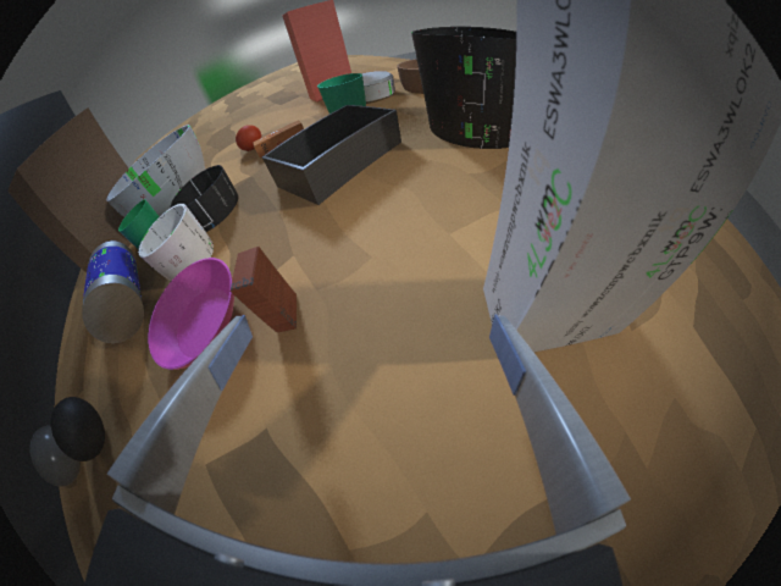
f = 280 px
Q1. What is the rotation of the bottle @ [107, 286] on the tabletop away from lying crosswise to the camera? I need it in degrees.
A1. 42 degrees.

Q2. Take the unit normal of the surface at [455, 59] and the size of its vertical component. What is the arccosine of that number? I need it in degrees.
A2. 86 degrees.

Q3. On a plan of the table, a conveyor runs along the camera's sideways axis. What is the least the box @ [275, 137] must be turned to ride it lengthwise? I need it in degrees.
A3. 29 degrees.

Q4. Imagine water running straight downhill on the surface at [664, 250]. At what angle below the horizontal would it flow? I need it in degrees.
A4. 90 degrees.

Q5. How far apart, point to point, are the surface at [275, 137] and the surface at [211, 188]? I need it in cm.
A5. 13.2 centimetres.

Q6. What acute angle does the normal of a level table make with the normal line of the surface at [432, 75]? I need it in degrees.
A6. 86 degrees.

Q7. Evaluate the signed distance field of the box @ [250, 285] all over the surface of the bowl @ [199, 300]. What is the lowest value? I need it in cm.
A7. 2.2 centimetres.

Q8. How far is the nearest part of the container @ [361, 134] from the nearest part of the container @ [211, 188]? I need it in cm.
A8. 4.9 centimetres.

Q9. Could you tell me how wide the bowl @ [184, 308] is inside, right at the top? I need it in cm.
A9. 8.6 centimetres.

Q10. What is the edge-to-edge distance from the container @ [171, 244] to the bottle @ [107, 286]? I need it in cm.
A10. 2.8 centimetres.

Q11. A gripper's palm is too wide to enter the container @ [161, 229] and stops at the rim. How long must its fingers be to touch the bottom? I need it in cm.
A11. 4.0 centimetres.

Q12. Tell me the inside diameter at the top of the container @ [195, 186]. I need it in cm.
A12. 7.0 centimetres.

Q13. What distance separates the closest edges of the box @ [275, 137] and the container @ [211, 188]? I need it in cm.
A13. 6.7 centimetres.

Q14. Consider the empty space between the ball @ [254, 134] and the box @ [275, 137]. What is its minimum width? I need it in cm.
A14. 1.3 centimetres.

